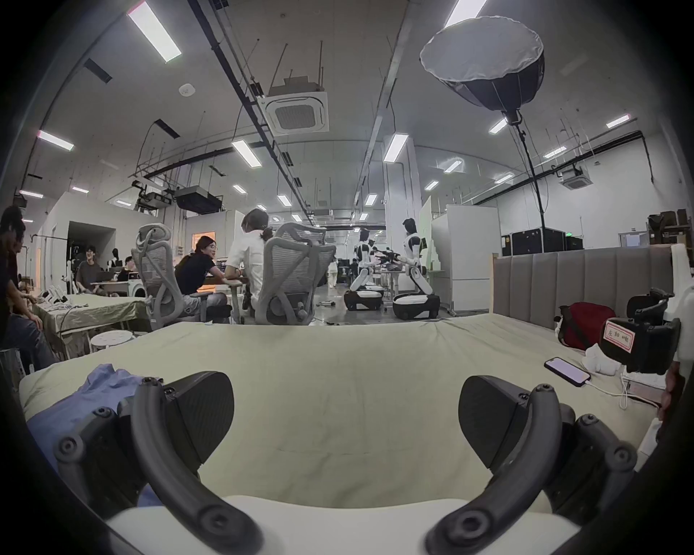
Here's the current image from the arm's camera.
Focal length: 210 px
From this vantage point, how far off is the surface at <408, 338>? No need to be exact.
Seen from the camera, the surface at <408, 338> lies at a depth of 0.81 meters.
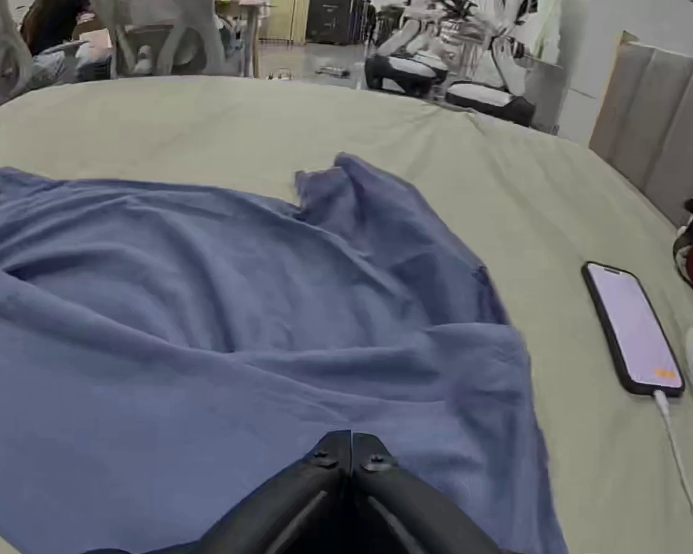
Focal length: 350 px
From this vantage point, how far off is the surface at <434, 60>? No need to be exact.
Seen from the camera, the surface at <434, 60> lies at a depth of 3.38 meters.
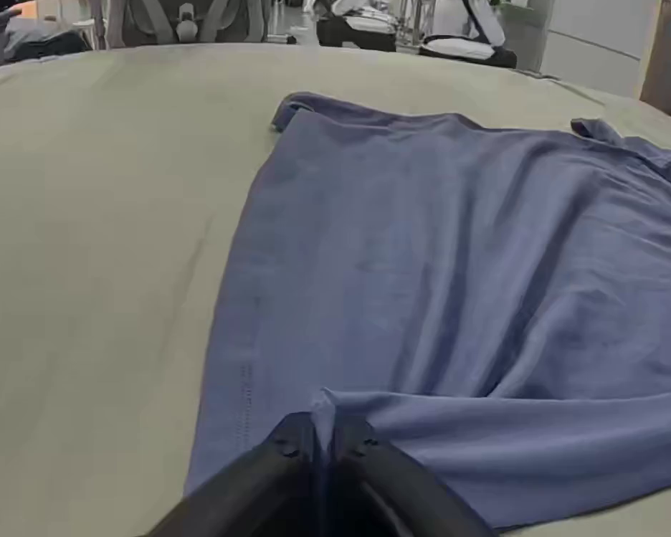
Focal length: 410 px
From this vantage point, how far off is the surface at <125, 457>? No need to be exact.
Seen from the camera, the surface at <125, 457> lies at a depth of 0.13 meters.
